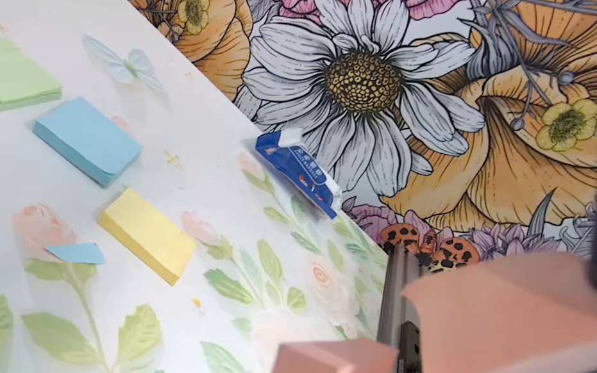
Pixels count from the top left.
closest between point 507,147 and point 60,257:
point 60,257
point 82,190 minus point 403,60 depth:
-38.8 centimetres
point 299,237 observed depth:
54.3 centimetres
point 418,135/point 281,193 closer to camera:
point 281,193
